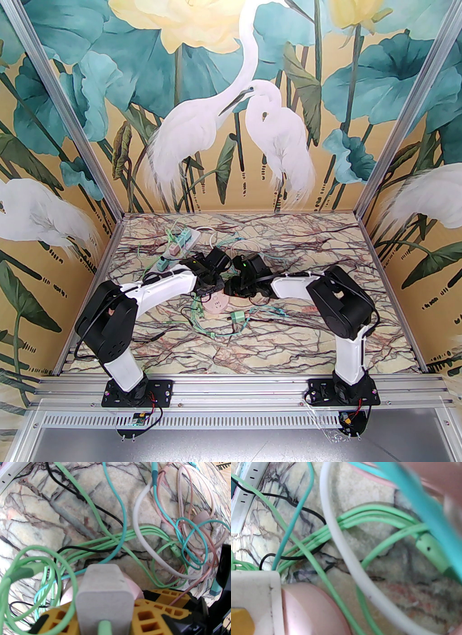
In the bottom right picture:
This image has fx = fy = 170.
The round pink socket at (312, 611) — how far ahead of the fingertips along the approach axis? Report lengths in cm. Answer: Around 1.2 centimeters forward.
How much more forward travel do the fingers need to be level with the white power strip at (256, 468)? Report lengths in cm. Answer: Estimated 17.9 centimeters.
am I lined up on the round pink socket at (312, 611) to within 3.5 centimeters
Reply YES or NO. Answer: YES
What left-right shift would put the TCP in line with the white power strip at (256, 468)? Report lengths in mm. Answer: Roughly 106 millimeters to the left.
